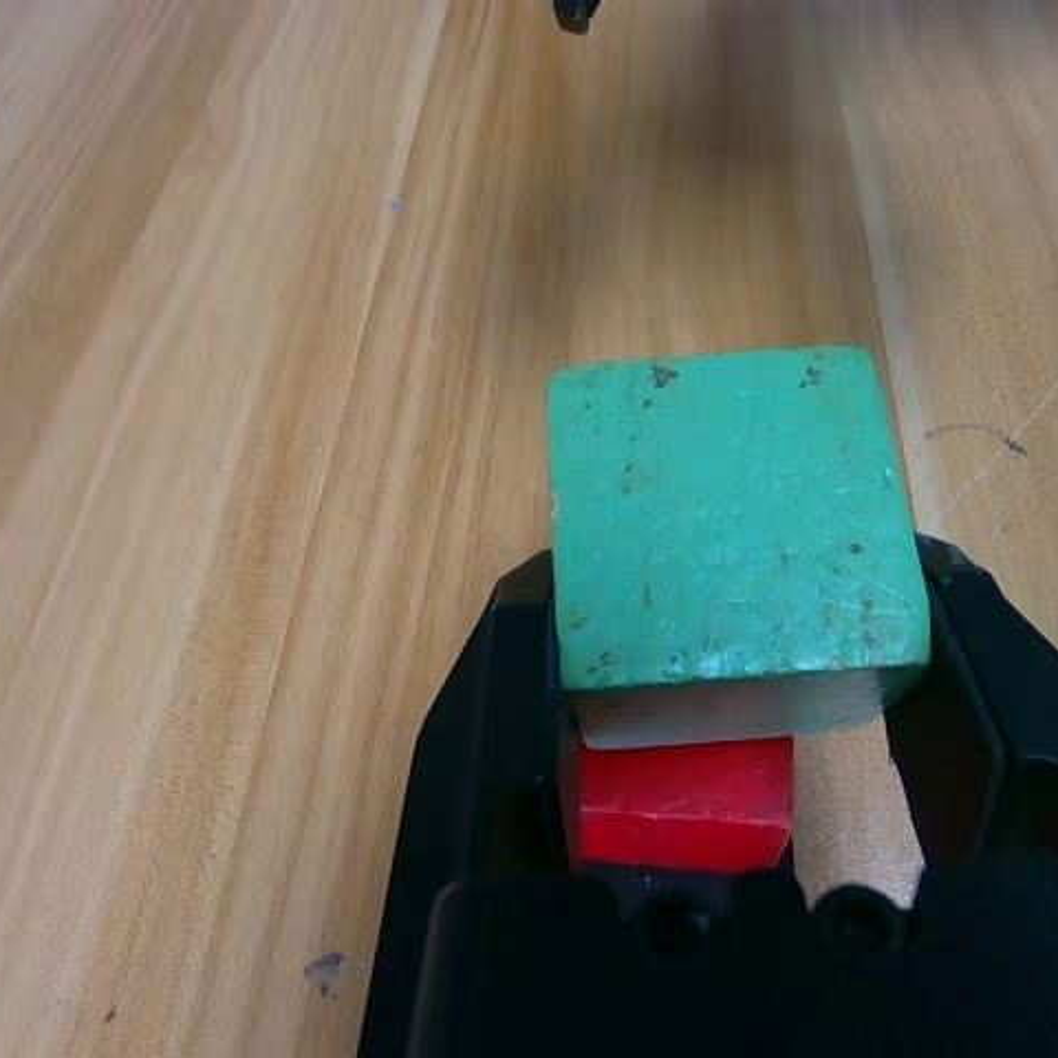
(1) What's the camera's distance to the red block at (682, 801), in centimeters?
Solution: Looks like 12.6 centimeters.
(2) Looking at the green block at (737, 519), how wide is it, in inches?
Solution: Something like 1.5 inches.
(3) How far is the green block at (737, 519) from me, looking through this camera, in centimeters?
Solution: I'd say 9.6 centimeters.
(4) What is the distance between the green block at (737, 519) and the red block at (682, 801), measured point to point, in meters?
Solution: Just about 0.051 meters.
